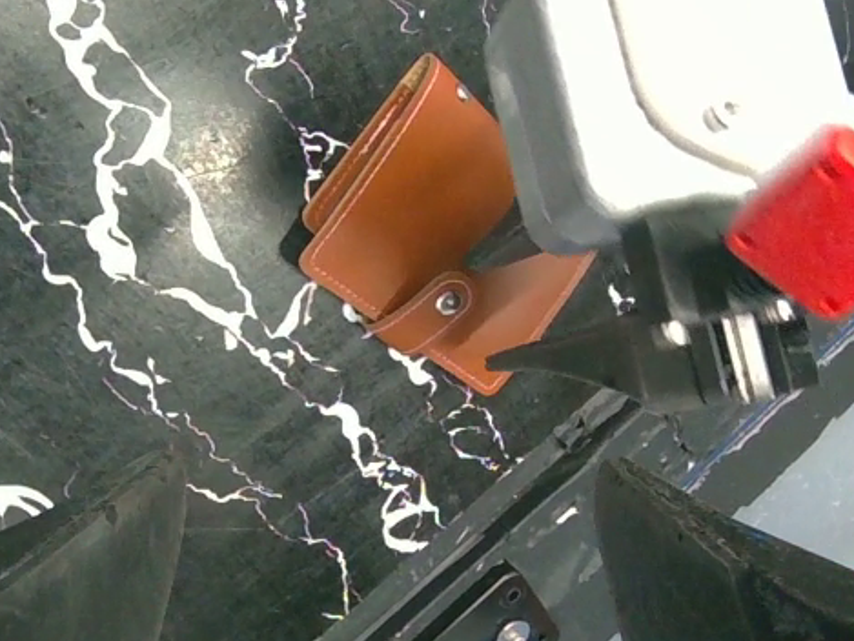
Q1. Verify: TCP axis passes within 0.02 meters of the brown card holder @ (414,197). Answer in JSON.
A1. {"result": false}

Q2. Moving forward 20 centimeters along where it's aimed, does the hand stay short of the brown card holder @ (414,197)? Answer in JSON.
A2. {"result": false}

